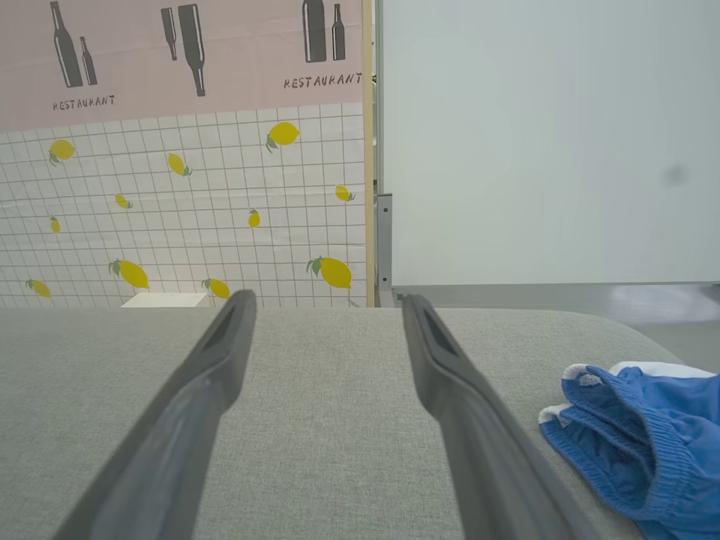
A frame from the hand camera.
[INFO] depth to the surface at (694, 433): 23 cm
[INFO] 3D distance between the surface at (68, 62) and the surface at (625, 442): 117 cm
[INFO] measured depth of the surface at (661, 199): 105 cm
